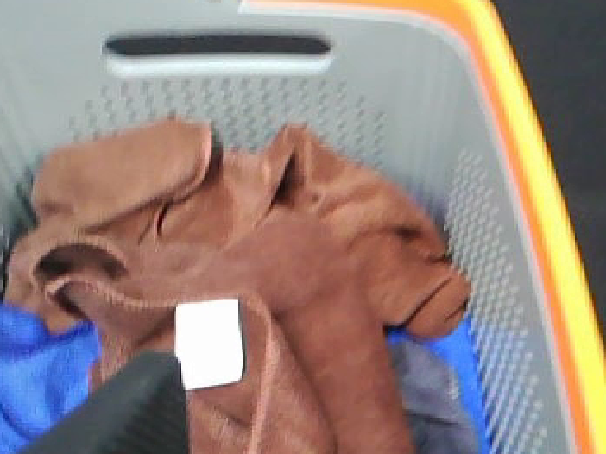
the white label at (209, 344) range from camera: 36.0 cm.
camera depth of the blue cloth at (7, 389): 38.9 cm.
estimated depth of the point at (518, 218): 33.3 cm.
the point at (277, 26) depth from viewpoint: 43.5 cm.
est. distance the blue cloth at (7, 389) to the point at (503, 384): 21.5 cm.
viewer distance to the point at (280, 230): 41.8 cm.
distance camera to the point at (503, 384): 37.5 cm.
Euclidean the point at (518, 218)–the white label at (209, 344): 13.6 cm.
